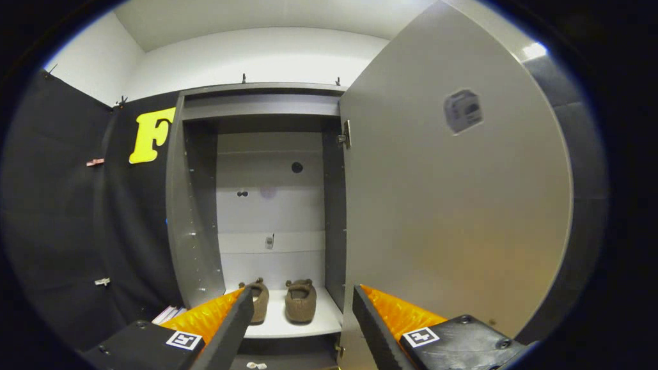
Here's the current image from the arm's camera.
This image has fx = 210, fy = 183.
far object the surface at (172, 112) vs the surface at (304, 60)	surface at (304, 60)
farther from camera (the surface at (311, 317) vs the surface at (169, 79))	surface at (169, 79)
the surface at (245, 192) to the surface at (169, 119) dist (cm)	65.7
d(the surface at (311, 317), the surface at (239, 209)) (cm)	42.7
